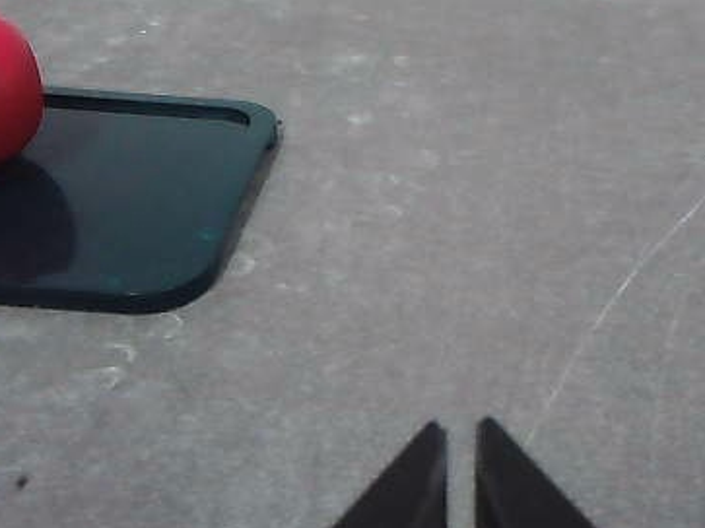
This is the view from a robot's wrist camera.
**Question:** Between the point at x=18, y=57 and the point at x=643, y=129, which is nearer the lens? Reply in plain English.
**Answer:** The nearer one is the point at x=18, y=57.

**Question:** How far is the point at x=245, y=325 from where the picture was taken, in inches? Reply in plain English.
**Answer:** That's 12.7 inches.

**Question:** Taking depth into account, what's the distance between the point at x=643, y=129 and the point at x=305, y=445, in inches? Reply in plain English.
**Answer:** It's about 11.0 inches.

**Question:** Depth of the point at x=538, y=8 from the viewer, in inches? Reply in plain English.
**Answer:** Estimated at 23.8 inches.

**Question:** From this vantage point, how far off is the point at x=305, y=445, in inches? Reply in plain English.
**Answer:** The point at x=305, y=445 sits about 10.8 inches away.

**Question:** how far away is the point at x=702, y=94 from the camera in this shot
Answer in inches. Reply in plain English.
**Answer:** I'd estimate 19.4 inches.

**Question:** So is the point at x=597, y=142 further from the camera than 36 inches, would you say?
**Answer:** No.

**Question:** how far apart the point at x=245, y=325 and the point at x=597, y=142
Answer in inches. Reply in plain English.
**Answer:** Roughly 8.7 inches in a straight line.

